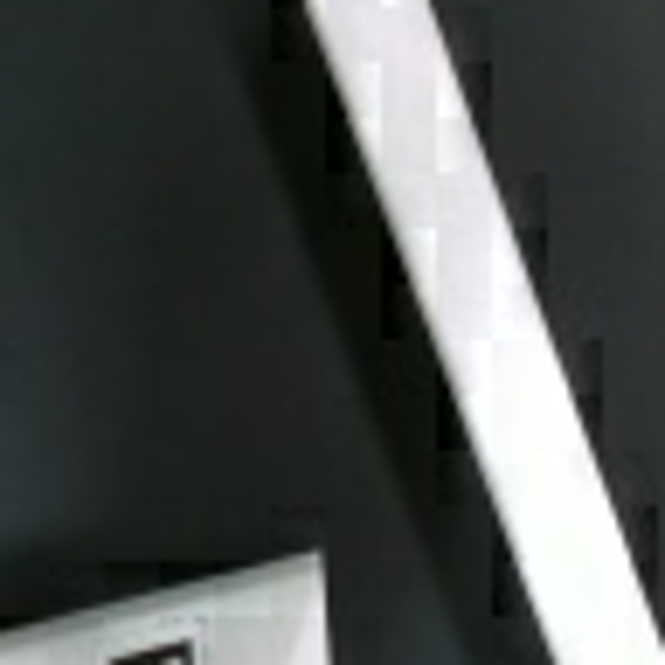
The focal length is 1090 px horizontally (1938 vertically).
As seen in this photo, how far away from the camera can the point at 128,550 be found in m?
0.268

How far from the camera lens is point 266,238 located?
26.4 cm

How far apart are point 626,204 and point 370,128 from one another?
0.245 feet

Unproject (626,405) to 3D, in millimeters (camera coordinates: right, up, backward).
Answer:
(74, -10, -275)

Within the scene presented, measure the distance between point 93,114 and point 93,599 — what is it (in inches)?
2.62

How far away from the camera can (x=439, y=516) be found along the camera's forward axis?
0.897 feet

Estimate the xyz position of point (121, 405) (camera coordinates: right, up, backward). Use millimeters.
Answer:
(-51, -10, -265)

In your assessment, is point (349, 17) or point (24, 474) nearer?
point (349, 17)

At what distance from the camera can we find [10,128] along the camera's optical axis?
258 mm

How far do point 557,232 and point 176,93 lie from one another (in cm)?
9.4

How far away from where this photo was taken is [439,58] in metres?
0.232

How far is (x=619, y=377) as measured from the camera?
27.4 centimetres

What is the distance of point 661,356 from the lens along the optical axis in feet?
0.900

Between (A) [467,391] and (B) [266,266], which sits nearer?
(A) [467,391]

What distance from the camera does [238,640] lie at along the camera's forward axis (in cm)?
25.7

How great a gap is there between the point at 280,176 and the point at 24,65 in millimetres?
61

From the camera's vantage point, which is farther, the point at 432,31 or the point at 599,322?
the point at 599,322

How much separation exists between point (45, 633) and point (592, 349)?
0.458 ft

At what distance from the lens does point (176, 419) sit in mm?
266

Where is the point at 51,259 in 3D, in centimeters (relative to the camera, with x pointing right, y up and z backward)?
(-6.7, 1.0, -26.1)

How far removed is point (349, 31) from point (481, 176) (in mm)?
33
